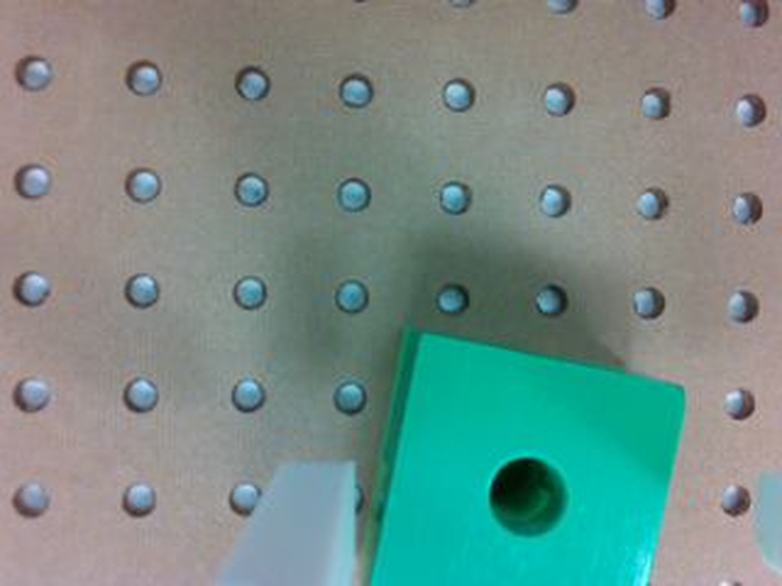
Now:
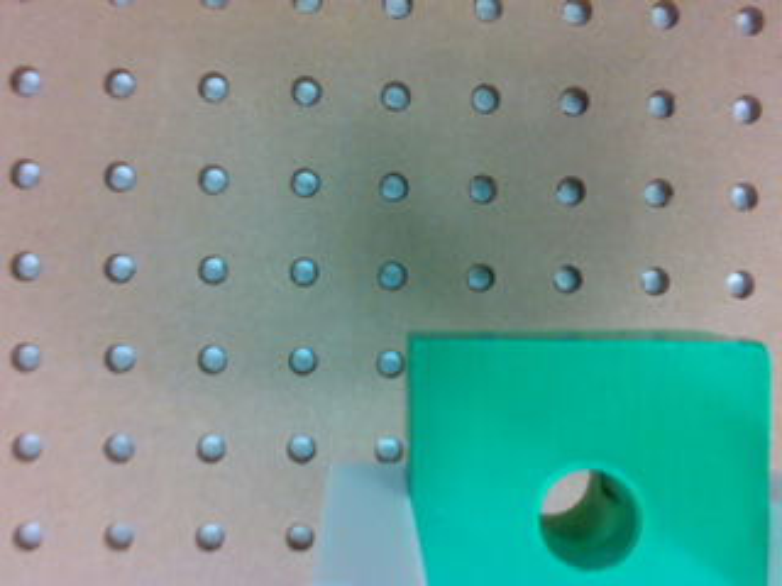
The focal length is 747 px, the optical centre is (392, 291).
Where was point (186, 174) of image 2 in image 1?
[111, 179]
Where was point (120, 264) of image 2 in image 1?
[33, 285]
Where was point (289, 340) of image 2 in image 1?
[232, 372]
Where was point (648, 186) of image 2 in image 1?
[641, 196]
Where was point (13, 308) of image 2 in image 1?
out of view
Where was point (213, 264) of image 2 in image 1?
[143, 284]
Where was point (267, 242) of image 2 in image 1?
[207, 259]
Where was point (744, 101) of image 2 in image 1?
[746, 101]
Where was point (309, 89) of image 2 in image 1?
[255, 81]
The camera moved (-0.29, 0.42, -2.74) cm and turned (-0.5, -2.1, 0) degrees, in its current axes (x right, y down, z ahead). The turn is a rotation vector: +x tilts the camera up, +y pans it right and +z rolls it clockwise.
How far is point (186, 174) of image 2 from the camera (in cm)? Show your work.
Match in image 1: (111, 179)
Lens distortion: small
With the camera's turn undone = (111, 179) rotated by (0.5, 2.1, 0) degrees = (141, 174)
Disparity in x = 141 − 186 = -45 px
Pixels from centre = 141 − 392 = -251 px
Depth = (focal length × move right − pixels from centre × move ahead) ÷ disparity = (747 × (-0.29) − (-251) × (-2.74)) ÷ (-45) = (-216.63 − 687.74) ÷ (-45) = -904.37 ÷ (-45) = 20.1 cm
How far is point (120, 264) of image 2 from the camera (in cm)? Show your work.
Match in image 1: (33, 285)
Lens distortion: small
With the camera's turn undone = (33, 285) rotated by (0.5, 2.1, 0) degrees = (66, 279)
Disparity in x = 66 − 120 = -54 px
Pixels from centre = 66 − 392 = -326 px
Depth = (focal length × move right − pixels from centre × move ahead) ÷ disparity = (747 × (-0.29) − (-326) × (-2.74)) ÷ (-54) = (-216.63 − 893.24) ÷ (-54) = -1109.87 ÷ (-54) = 20.6 cm
